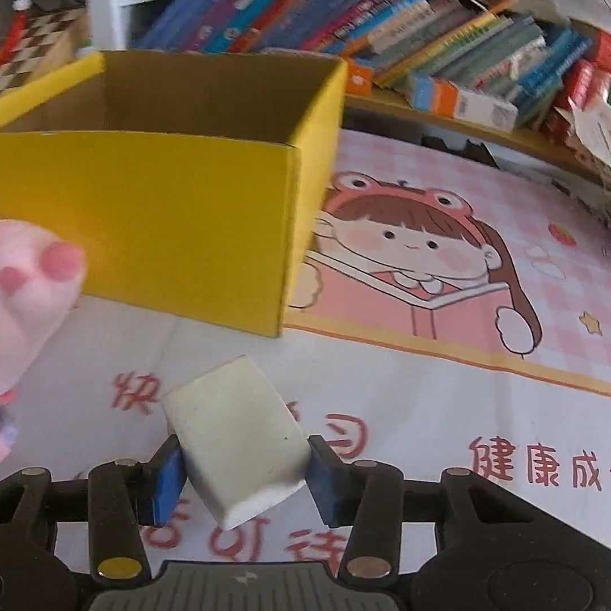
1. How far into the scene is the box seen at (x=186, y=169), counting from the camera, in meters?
0.176 m.
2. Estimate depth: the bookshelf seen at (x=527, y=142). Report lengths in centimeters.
42.1 cm.
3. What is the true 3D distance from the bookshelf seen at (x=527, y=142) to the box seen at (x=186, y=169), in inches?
20.0 in.
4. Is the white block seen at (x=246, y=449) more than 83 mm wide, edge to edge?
No.
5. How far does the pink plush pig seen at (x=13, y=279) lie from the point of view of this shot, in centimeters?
19.1 cm.
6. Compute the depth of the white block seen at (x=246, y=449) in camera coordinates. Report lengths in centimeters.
13.4 cm.
